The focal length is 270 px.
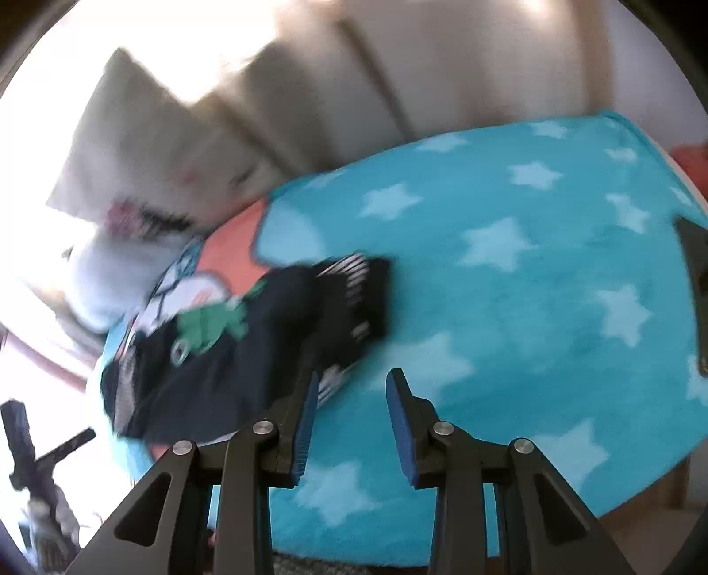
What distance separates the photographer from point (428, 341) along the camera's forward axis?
171 mm

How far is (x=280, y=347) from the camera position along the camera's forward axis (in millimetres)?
168

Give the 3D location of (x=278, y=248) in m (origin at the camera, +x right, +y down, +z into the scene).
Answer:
(-0.079, -0.062, 0.292)

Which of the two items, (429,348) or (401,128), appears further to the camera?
(401,128)

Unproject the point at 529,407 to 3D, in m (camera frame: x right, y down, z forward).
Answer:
(0.103, 0.059, 0.123)

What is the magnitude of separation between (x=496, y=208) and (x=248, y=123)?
0.29 metres

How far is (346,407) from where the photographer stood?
0.17 metres

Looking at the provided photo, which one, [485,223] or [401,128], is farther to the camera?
[401,128]

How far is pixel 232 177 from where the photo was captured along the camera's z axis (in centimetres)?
30.3

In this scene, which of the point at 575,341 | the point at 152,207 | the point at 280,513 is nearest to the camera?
the point at 575,341

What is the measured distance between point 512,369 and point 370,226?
0.17 meters

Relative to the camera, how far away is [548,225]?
0.550 ft

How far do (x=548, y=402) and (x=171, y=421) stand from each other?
1.046 ft

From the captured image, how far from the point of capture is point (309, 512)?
14.5cm

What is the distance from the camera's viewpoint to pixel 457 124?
10.89 inches

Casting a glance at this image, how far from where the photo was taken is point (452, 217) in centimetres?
21.1

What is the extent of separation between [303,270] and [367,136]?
23.5cm
